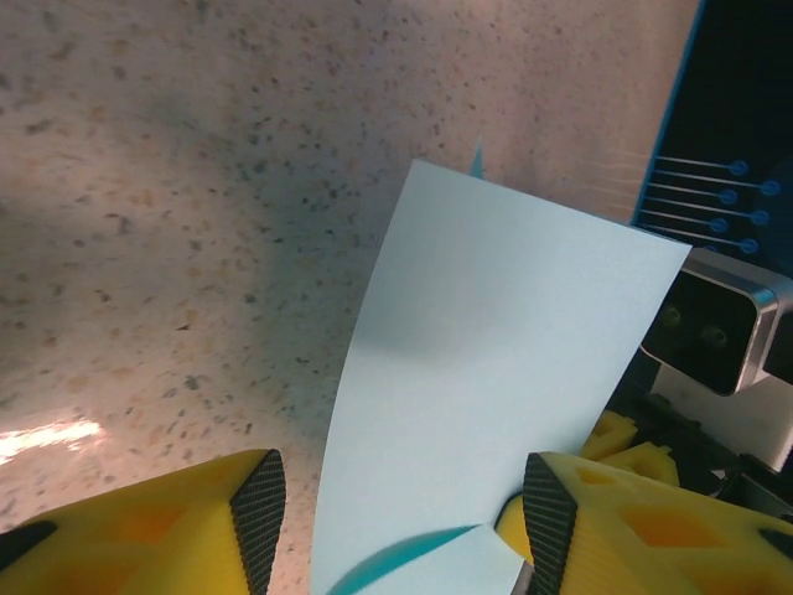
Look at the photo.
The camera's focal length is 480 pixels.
How would you describe where the paper at <511, 306> is, relative to the fingers, on all three gripper axes? (in cm) Answer: right: 2.5 centimeters, up: 1.9 centimeters, forward: 3.3 centimeters
